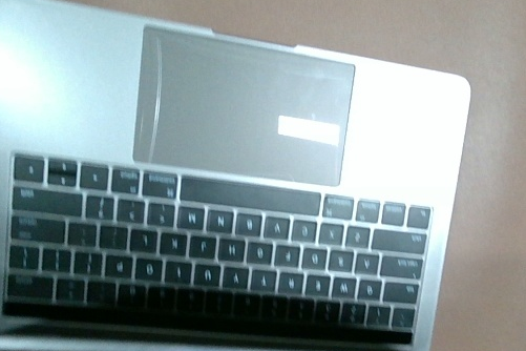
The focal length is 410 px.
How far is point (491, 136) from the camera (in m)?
0.296
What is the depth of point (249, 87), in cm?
26.1
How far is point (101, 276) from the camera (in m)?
0.261
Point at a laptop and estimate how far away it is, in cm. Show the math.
Location: (197, 186)
Endpoints: (200, 348), (231, 37)
Apparent size = √((231 − 200)² + (348 − 37)²) = 313 px
Physical size ≈ 20.5 cm
Depth = focal length × physical size ÷ apparent size = 410 × 20.5 ÷ 313 = 26.9 cm
